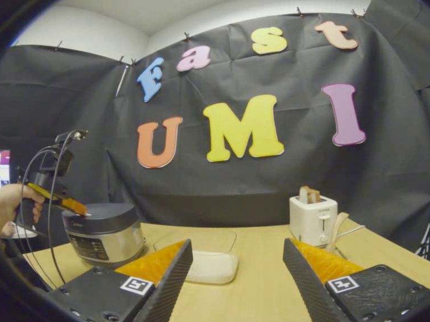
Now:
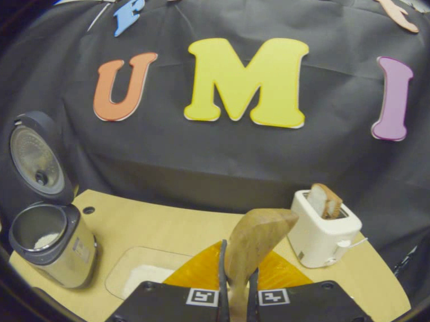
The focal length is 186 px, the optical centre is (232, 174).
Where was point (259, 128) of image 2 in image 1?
[256, 159]
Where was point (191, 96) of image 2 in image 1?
[210, 146]
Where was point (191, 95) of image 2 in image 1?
[210, 145]
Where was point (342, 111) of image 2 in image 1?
[308, 134]
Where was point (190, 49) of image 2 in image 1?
[204, 113]
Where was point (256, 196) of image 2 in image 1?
[265, 207]
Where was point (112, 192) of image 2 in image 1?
[151, 222]
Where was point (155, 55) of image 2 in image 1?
[180, 118]
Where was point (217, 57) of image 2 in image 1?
[222, 117]
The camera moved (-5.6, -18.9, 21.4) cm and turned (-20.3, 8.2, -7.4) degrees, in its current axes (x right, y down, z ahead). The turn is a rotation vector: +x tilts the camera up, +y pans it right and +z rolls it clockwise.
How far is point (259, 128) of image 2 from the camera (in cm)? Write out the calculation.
Same point in image 1: (256, 159)
Lens distortion: too large to triangulate
Depth: about 50.9 cm
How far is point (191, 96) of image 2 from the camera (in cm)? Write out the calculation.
Same point in image 1: (210, 146)
Lens distortion: too large to triangulate
Depth: about 51.5 cm
